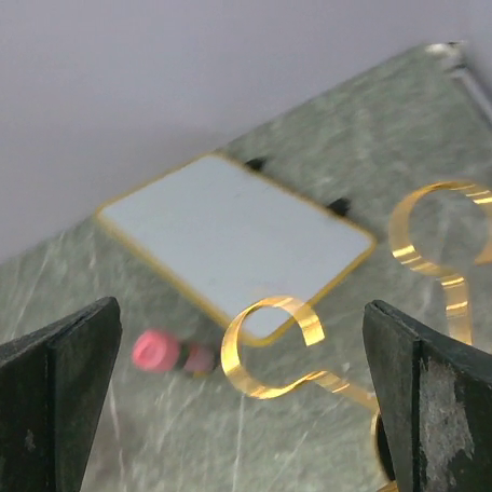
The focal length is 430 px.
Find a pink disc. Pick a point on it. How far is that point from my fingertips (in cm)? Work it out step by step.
Where the fingertips would meet: pixel (249, 303), depth ~ 14.9 cm
Pink disc: pixel (155, 350), depth ~ 44.8 cm
Ahead = object depth - fingertip depth = 44.8 - 14.9 = 29.9 cm
Right of the fingertips ~ -10.5 cm
Down from the fingertips ~ 8.3 cm
Distance = sqrt(ahead**2 + right**2 + down**2) = sqrt(29.9**2 + (-10.5)**2 + 8.3**2) = 32.8 cm
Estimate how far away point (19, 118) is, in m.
0.525
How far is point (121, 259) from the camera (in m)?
0.671
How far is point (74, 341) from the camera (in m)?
0.110
